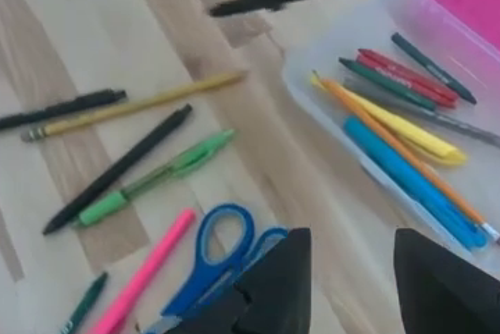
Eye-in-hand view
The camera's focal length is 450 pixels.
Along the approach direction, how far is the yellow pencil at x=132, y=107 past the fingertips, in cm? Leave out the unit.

26.6

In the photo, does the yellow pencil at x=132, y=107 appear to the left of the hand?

Yes

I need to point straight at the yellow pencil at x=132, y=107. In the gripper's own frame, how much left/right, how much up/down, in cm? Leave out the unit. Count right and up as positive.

-15.7, -2.7

